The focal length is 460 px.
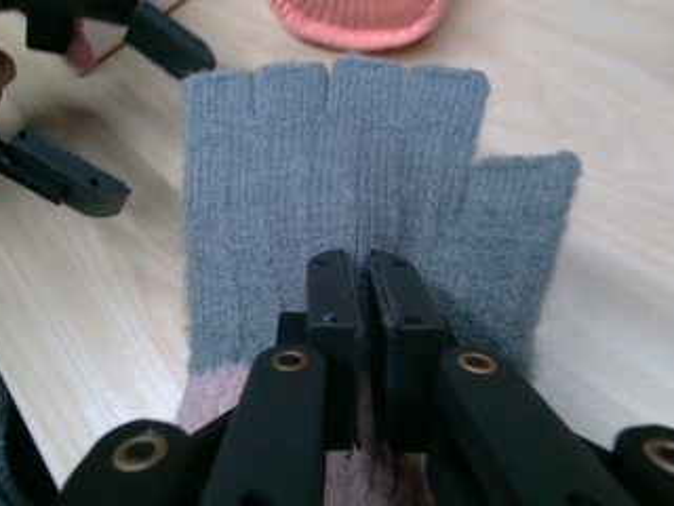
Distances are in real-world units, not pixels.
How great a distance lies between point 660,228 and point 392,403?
146 millimetres

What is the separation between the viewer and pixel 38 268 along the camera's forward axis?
0.209 m

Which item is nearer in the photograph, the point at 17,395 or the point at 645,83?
the point at 17,395

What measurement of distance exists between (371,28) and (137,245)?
15.3 centimetres

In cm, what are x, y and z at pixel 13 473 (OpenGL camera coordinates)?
(-17.4, -11.9, -23.5)

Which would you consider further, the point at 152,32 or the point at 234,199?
the point at 152,32

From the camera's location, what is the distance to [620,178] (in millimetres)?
180

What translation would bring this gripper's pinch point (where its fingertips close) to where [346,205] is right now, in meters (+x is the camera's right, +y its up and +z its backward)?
(0.000, 0.019, -0.013)

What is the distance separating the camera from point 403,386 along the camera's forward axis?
73 millimetres

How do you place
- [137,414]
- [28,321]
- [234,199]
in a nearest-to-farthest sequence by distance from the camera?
[234,199], [137,414], [28,321]

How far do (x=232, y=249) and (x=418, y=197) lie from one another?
0.056 m

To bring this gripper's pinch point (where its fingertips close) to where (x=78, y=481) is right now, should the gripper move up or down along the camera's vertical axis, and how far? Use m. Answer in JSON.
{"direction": "down", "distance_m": 0.019}

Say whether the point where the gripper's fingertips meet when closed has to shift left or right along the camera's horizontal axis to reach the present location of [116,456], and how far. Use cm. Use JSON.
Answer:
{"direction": "left", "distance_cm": 2.8}

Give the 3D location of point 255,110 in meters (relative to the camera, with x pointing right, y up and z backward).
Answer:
(-0.025, 0.043, -0.137)

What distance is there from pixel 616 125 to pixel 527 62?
0.051 m

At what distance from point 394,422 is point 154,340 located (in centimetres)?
13.5

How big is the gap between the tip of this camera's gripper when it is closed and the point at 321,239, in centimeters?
2.0

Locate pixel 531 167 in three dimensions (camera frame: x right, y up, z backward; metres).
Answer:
(0.045, 0.020, -0.109)

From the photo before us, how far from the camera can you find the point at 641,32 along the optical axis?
8.42 inches

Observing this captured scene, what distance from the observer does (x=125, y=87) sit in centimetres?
26.4

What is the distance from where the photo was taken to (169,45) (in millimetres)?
207

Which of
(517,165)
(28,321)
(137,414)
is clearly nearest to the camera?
(517,165)

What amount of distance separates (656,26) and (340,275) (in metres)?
0.216

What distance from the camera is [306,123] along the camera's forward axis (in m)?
0.134

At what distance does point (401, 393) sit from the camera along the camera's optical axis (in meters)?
0.074

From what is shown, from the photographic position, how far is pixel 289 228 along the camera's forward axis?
0.430 feet
